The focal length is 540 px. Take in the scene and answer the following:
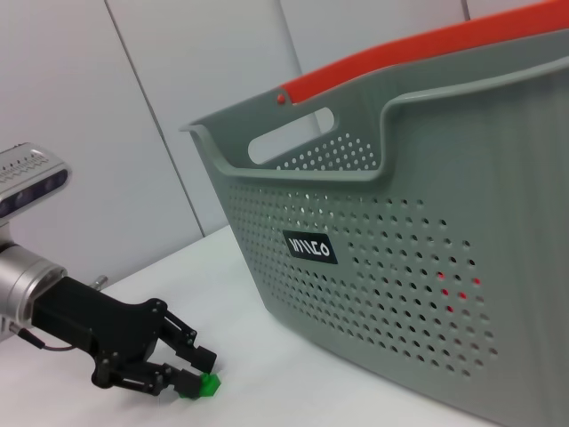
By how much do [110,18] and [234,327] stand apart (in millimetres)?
466

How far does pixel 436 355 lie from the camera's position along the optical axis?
0.311m

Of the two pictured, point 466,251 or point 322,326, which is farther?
point 322,326

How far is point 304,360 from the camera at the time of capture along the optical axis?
431mm

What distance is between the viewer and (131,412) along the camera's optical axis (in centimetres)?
44.8

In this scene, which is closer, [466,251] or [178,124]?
[466,251]

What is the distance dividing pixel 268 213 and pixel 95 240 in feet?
1.477

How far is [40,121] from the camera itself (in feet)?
2.321

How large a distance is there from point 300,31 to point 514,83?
2.166 feet

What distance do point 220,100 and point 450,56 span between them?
15.88 inches

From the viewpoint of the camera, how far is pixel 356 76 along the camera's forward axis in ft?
1.879

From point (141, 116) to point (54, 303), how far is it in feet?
1.353

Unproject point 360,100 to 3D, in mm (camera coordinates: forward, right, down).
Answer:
(574, 75, -122)

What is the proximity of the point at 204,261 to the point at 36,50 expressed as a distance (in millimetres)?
344

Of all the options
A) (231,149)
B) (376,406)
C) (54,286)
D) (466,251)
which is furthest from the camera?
(231,149)

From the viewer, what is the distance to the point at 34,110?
70.2 centimetres

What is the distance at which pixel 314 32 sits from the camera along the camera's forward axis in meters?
0.789

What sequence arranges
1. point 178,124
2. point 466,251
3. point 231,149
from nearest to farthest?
point 466,251 → point 231,149 → point 178,124

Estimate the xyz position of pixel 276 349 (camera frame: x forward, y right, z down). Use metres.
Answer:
(0.463, -0.012, 0.115)

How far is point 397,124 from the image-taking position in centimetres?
24.4

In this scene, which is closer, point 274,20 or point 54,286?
point 54,286

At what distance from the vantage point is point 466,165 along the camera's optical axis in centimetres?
23.3

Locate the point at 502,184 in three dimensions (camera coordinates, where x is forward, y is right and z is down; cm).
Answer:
(22.7, 8.9, -1.3)
